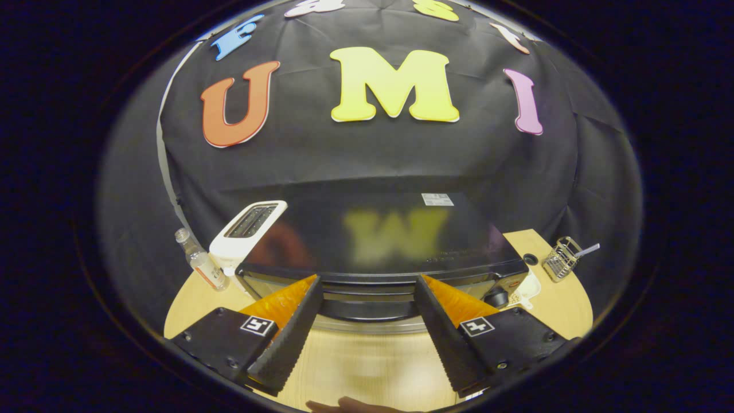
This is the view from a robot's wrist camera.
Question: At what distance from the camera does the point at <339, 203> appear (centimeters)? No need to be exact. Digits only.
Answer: 30

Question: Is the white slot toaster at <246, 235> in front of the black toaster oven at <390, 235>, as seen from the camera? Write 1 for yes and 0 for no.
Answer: 0

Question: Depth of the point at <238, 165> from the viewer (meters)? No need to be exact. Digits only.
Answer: 0.42

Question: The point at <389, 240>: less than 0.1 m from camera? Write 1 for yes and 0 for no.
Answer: 0

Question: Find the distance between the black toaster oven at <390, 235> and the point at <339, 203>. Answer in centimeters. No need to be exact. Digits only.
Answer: 12

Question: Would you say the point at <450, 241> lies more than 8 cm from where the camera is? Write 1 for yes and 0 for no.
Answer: 1

